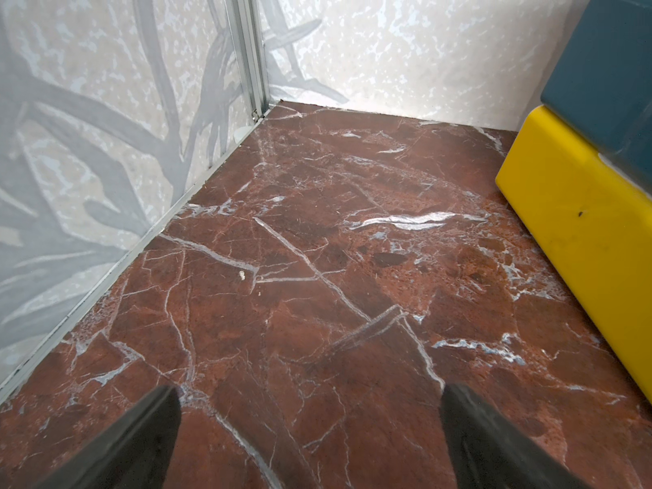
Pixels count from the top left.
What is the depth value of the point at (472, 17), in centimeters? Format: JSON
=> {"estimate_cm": 33}
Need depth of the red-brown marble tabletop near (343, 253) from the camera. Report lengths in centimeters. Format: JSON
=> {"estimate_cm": 24}
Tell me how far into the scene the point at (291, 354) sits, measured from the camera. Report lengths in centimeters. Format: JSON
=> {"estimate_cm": 18}
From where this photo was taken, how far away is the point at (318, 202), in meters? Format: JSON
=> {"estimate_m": 0.28}
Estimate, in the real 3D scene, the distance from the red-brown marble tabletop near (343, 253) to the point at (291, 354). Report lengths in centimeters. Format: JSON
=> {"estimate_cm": 9}
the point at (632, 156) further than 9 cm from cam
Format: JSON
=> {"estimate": true}
